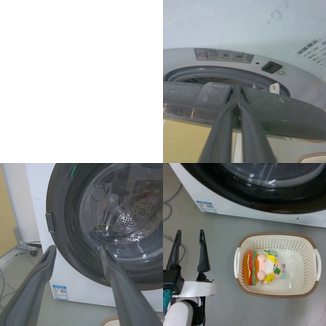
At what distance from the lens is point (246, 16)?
8.1cm

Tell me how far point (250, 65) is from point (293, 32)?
0.085m

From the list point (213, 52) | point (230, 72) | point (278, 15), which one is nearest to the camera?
point (278, 15)

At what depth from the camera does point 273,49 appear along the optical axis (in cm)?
10.9

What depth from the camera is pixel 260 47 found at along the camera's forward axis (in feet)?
0.356

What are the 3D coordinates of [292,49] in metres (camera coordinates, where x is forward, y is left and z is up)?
(0.108, -0.045, 0.030)

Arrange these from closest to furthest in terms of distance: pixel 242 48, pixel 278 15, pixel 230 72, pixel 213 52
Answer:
1. pixel 278 15
2. pixel 242 48
3. pixel 213 52
4. pixel 230 72

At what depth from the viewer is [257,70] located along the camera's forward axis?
0.181m

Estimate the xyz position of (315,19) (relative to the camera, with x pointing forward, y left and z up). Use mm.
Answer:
(80, -50, 44)

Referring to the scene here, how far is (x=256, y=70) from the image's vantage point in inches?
7.15

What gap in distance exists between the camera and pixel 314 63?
12.5cm

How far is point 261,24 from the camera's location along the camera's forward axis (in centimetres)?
8.6

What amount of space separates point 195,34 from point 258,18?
5.8cm

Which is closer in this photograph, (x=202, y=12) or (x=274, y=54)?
(x=202, y=12)

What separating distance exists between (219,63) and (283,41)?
99mm

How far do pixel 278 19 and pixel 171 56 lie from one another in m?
0.154

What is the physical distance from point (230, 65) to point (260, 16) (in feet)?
0.331

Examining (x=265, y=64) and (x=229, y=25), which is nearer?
(x=229, y=25)

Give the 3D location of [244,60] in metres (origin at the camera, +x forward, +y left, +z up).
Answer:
(0.158, 0.000, 0.030)

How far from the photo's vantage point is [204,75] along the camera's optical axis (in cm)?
19.4

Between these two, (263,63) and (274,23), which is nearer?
(274,23)

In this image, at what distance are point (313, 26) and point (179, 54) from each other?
15.8 centimetres

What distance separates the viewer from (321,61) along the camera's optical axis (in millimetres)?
122
